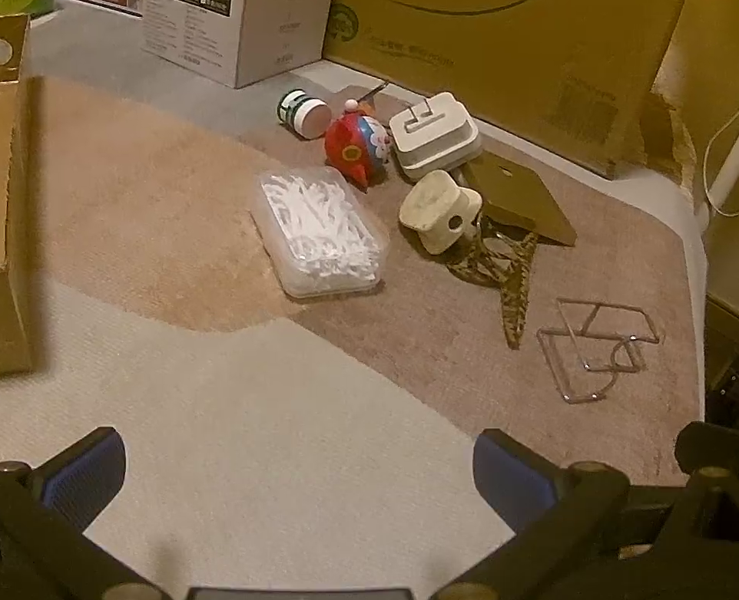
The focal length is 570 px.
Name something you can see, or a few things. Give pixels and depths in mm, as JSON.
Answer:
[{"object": "small jar", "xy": [303, 113], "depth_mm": 409}, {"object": "pale carpet", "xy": [240, 423], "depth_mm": 242}]

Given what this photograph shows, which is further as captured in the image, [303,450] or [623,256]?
[623,256]

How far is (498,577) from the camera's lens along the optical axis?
0.217 feet

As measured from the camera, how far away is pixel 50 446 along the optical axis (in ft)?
0.675

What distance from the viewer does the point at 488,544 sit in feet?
0.754

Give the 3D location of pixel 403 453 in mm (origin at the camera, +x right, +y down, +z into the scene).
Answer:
(16, 69, 252)

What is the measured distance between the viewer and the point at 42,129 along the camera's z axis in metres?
0.364

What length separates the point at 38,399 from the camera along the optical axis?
0.718 feet

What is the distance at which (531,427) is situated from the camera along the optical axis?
11.03 inches

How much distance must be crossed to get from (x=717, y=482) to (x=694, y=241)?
48.4cm

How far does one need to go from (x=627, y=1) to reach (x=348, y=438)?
0.417 meters

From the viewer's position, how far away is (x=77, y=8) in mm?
556

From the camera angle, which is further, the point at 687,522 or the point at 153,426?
the point at 153,426

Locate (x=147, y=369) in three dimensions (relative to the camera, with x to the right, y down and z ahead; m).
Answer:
(-0.102, 0.032, 0.248)

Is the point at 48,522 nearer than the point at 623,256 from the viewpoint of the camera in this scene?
Yes

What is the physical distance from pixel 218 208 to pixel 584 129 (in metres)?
0.345

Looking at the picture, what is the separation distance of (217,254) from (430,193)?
0.449 ft

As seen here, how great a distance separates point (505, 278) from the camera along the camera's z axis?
357 mm
